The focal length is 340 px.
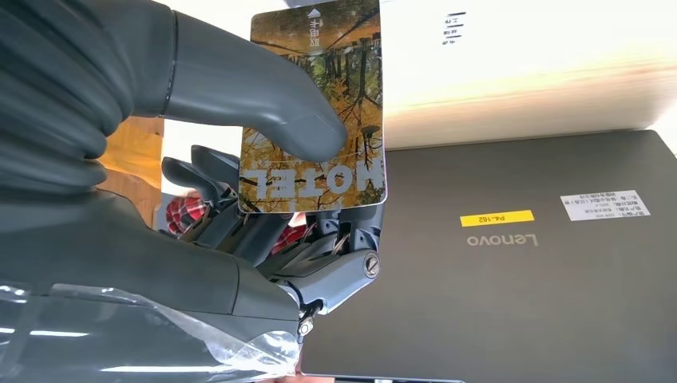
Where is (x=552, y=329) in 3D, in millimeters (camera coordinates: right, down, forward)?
(159, 99, 252)

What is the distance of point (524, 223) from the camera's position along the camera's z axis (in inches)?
12.13

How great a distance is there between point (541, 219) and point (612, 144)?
0.407 ft

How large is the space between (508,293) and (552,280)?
0.120 ft

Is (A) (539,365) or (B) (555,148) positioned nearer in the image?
(A) (539,365)

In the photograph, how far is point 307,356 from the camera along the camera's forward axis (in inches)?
11.08

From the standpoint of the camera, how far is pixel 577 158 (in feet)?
1.11

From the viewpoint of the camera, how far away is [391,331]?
27.7cm

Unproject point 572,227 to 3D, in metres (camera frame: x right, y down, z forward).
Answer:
(0.204, 0.028, 0.297)

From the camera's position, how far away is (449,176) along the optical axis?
36.0cm

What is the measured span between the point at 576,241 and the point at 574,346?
90mm

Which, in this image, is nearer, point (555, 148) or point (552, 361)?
point (552, 361)

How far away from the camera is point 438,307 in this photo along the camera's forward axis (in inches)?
11.01

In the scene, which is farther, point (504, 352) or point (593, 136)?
point (593, 136)

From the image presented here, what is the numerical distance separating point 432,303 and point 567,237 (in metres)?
0.13

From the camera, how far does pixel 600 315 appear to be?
251mm

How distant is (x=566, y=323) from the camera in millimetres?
252

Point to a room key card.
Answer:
[352, 72]
